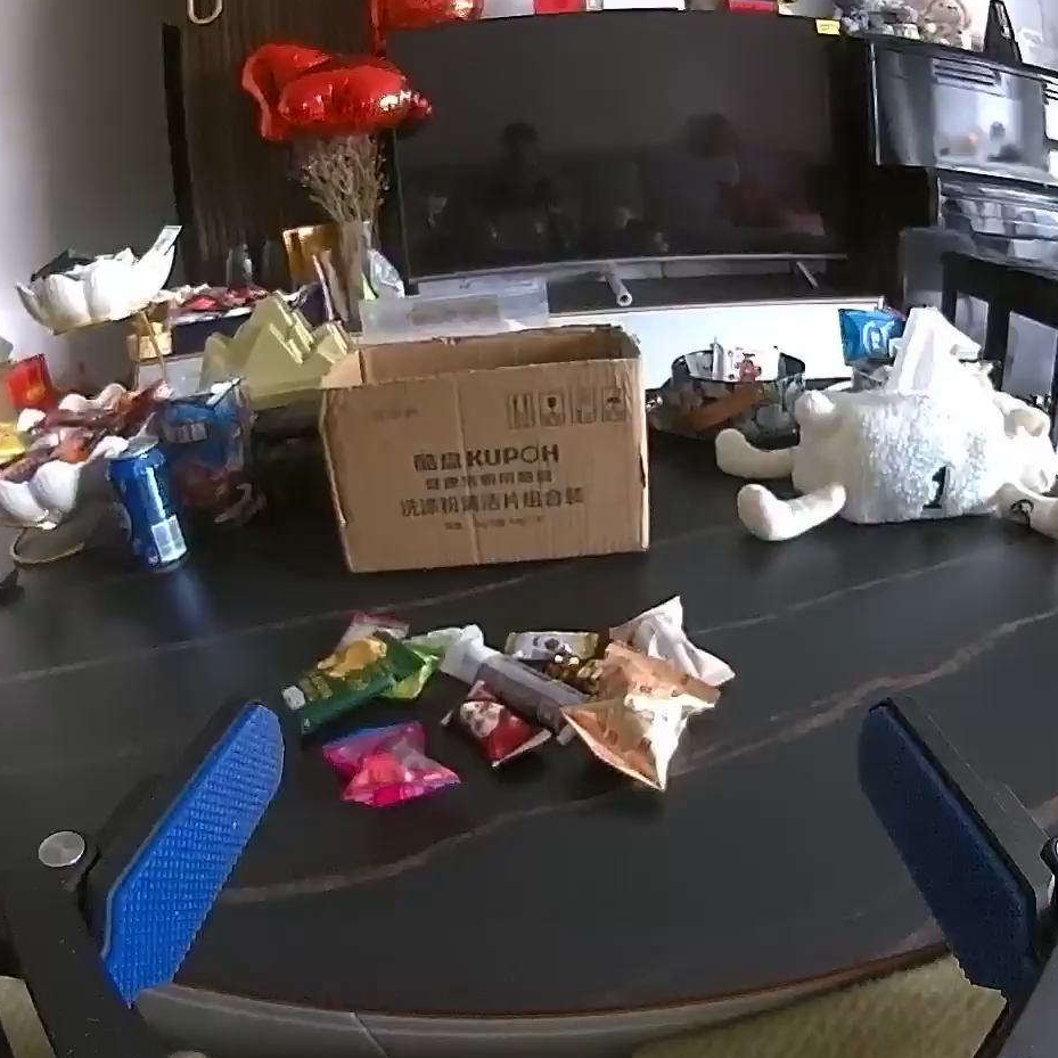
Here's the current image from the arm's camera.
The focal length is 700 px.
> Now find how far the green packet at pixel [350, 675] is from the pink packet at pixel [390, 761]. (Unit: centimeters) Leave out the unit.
9.5
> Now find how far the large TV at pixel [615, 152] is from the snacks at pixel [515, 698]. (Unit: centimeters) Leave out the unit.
167.6
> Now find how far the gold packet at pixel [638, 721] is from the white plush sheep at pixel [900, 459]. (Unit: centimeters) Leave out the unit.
32.7
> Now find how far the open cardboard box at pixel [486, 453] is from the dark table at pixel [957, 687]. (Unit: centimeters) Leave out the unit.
34.7
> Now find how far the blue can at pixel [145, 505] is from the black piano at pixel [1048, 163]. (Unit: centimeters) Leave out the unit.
232.8
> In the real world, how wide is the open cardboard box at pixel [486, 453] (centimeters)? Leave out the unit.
22.9
